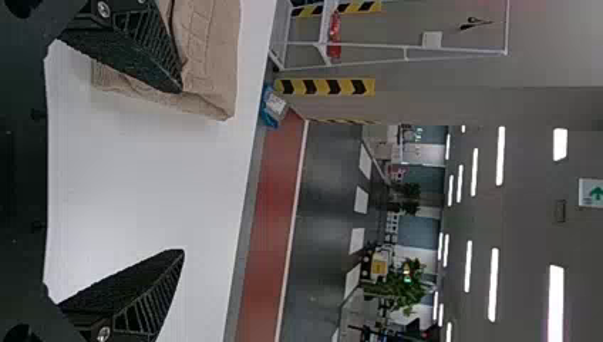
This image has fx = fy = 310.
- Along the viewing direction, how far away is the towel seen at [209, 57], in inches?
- The depth is 16.1 in.
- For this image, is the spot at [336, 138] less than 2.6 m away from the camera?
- no
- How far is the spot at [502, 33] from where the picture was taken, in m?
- 1.982 m.
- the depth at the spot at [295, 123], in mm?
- 3064 mm, roughly.
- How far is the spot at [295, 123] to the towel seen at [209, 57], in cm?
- About 267.4 cm.
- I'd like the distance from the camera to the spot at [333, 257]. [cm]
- About 531.7 cm.
